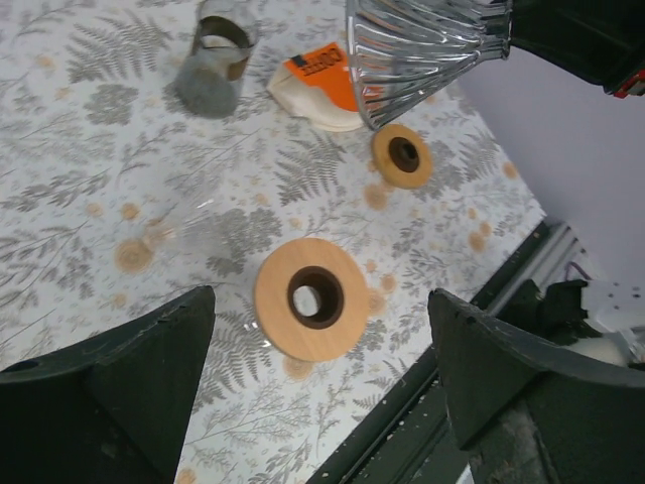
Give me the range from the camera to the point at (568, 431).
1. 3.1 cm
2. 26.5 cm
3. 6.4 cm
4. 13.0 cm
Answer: 3. 6.4 cm
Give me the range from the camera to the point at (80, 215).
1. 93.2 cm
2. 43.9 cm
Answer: 2. 43.9 cm
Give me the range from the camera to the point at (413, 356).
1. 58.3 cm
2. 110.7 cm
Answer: 1. 58.3 cm
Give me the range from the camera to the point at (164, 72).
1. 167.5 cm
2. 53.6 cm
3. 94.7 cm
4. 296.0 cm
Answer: 2. 53.6 cm
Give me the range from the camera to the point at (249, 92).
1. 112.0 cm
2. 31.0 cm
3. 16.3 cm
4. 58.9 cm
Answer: 4. 58.9 cm
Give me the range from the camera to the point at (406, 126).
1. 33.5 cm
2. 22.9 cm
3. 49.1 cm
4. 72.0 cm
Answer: 4. 72.0 cm
